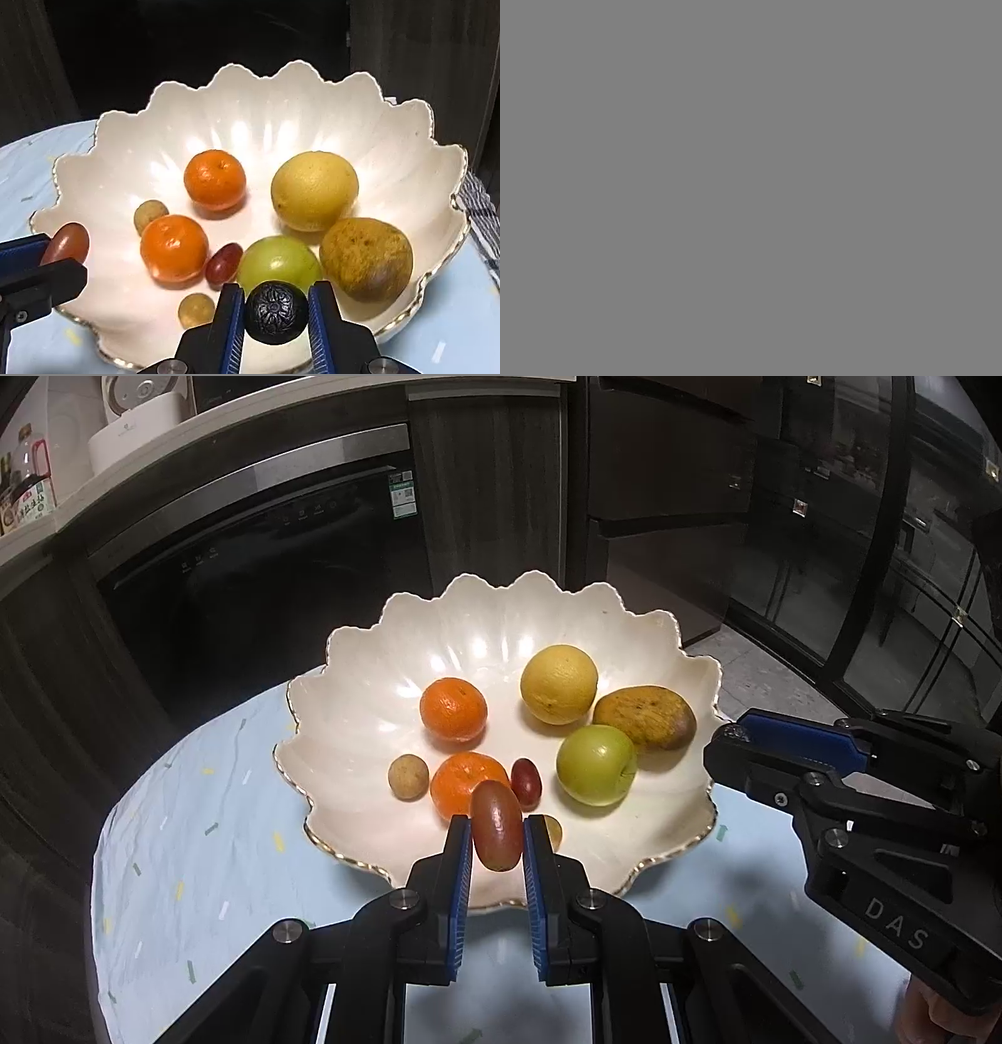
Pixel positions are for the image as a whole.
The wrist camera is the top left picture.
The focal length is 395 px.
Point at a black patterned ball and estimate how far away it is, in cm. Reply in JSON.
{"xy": [276, 312], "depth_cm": 11.8}
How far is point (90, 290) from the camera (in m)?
0.222
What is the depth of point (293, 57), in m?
0.728
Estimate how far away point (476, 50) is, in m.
0.692
